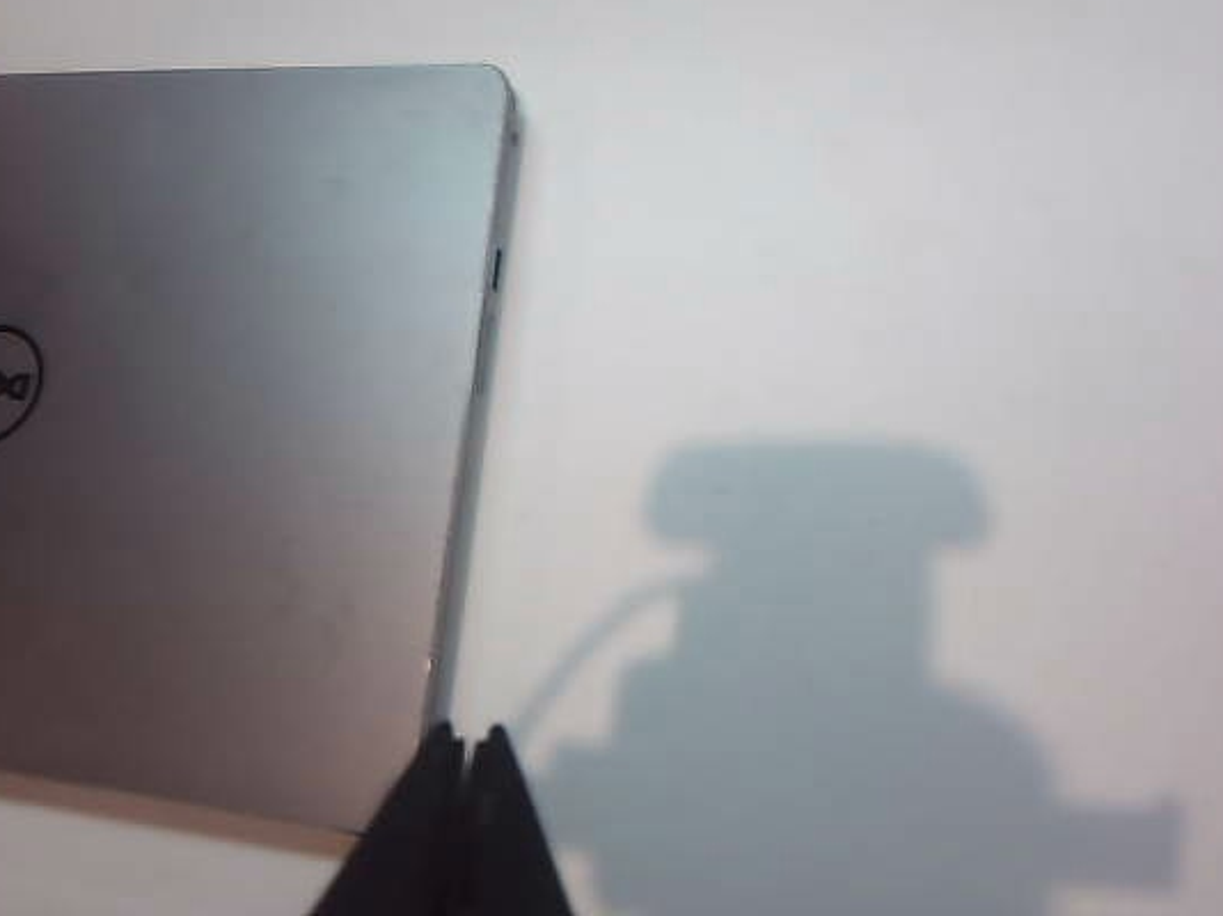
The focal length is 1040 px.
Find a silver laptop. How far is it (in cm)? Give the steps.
Pixel: (156, 321)
Endpoints: (170, 72), (170, 798)
Apparent span = 798 - 72 = 726 px
True span ~ 22.9 cm
Depth = focal length * true span / apparent span = 1040 * 22.9 / 726 = 32.8 cm
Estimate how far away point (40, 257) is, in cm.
34.5
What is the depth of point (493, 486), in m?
0.311
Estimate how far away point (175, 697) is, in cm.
29.6
